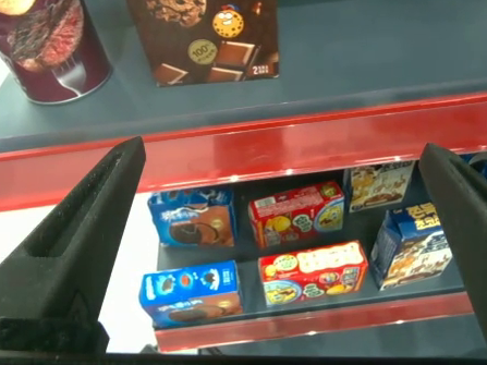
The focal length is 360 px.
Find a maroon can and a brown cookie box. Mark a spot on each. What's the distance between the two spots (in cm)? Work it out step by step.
Maroon can: at (25, 5), depth ≈ 20.3 cm
Brown cookie box: at (202, 50), depth ≈ 23.1 cm
Difference across the image ≈ 10.0 cm
Depth difference = 23.1 − 20.3 = 2.8 cm
Distance = √(difference across the image² + depth difference²) = √(10.0² + 2.8²) = 10.4 cm
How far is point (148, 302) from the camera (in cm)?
47.0
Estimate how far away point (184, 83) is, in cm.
25.0
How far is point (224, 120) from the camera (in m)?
0.236
